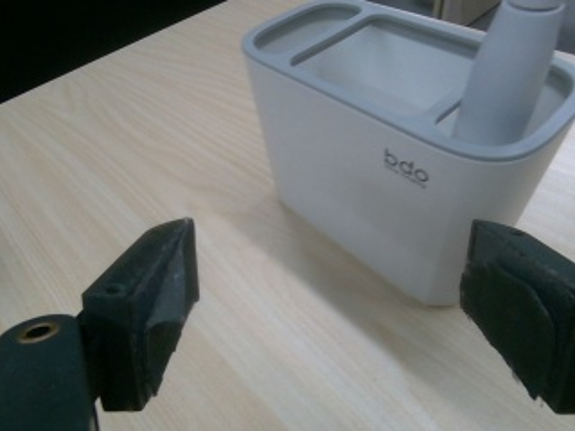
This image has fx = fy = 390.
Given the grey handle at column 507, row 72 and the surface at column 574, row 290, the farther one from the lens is the grey handle at column 507, row 72.
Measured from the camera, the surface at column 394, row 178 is 6.4 in away.
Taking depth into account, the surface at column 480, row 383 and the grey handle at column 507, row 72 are 5.7 in apart.
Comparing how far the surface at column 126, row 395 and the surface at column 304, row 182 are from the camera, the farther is the surface at column 304, row 182.
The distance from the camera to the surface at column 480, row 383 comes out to 7.4 in.
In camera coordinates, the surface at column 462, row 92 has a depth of 5.9 in.
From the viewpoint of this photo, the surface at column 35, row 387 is 2.0 in away.
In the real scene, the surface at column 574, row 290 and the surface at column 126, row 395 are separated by 3.1 in, point to point.
